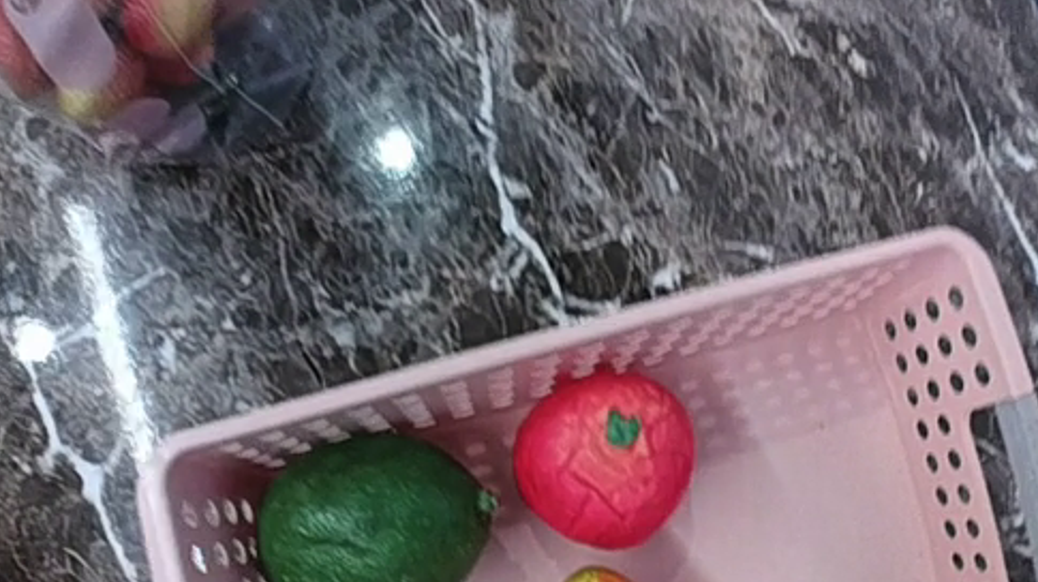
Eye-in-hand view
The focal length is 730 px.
> If the green fruit located at column 373, row 525 tows the red round fruit located at column 606, row 448 behind it, which way is the pair heading in the image, right or left?
Left.
> Which direction, right or left as seen by the camera, moves the green fruit located at column 373, row 525 horizontally farther from the red round fruit located at column 606, row 448?
Left.
